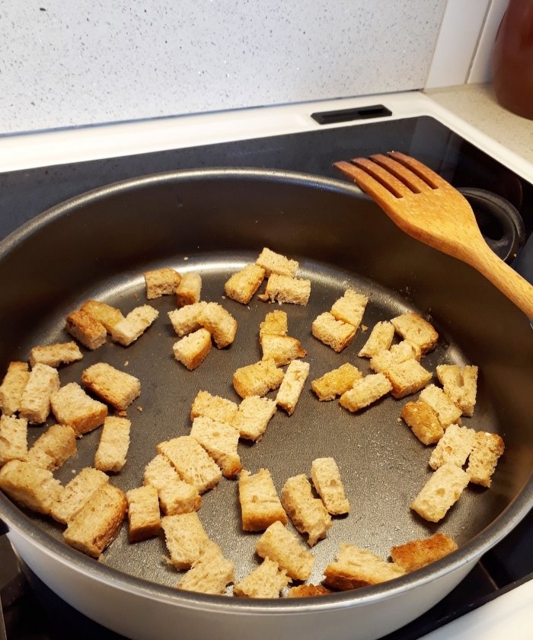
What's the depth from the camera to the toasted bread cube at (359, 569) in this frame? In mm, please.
381mm
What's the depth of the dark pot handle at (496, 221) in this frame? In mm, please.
508mm
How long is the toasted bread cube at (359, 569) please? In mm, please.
34mm
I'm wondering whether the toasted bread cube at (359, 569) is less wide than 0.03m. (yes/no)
yes
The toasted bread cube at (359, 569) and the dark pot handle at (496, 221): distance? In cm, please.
23cm
